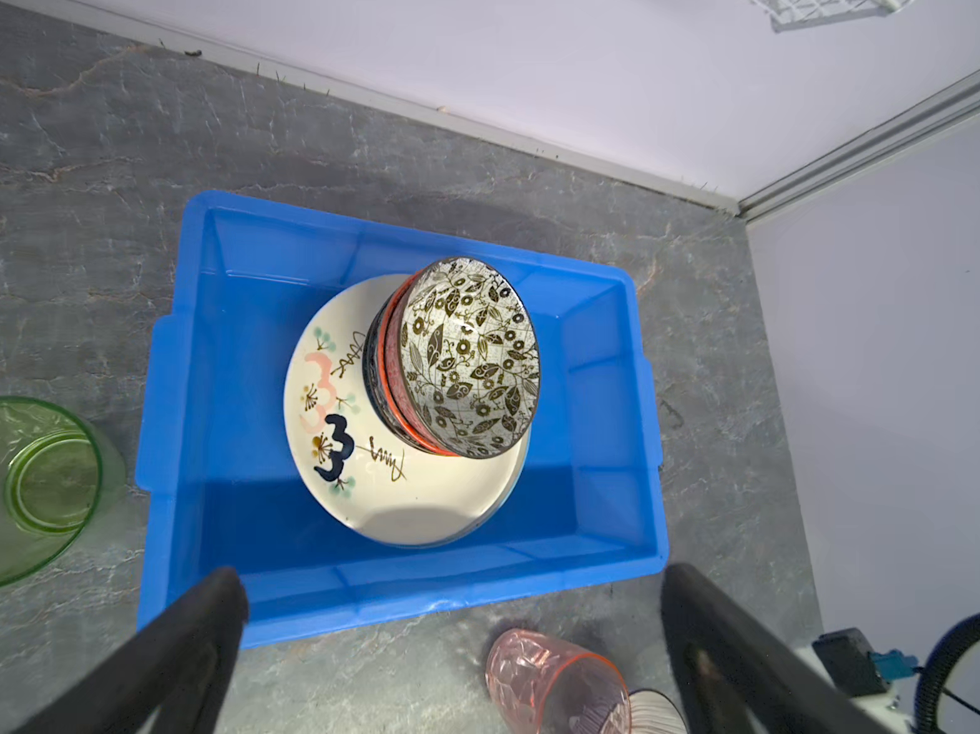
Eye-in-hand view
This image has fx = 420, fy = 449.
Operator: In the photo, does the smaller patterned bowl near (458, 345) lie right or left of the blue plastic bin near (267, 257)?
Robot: right
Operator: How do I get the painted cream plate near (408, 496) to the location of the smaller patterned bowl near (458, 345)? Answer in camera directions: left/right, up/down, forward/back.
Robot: right by 38 mm, up by 109 mm, back by 20 mm
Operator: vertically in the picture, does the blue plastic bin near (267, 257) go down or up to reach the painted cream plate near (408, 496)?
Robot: down
